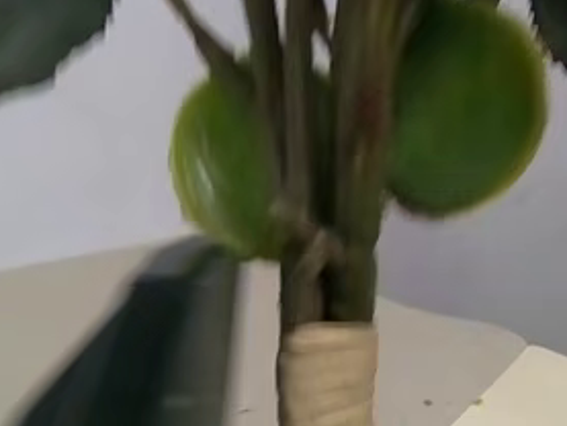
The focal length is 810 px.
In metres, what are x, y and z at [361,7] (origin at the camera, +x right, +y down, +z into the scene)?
(0.009, -0.024, 0.094)

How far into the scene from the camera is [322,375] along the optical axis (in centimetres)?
10.0

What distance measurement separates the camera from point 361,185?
101 mm

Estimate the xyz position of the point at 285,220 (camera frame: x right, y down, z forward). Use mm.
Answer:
(0, 1, 103)

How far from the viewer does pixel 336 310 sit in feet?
0.341

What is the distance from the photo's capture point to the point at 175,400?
0.073 meters

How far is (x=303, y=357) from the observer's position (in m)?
0.101

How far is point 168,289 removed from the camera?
8.9 centimetres

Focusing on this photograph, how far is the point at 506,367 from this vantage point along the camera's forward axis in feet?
2.112

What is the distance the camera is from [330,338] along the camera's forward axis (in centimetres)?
10.1

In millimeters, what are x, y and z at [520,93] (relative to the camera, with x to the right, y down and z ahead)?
(32, -16, 105)

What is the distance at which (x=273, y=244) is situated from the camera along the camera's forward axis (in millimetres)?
108
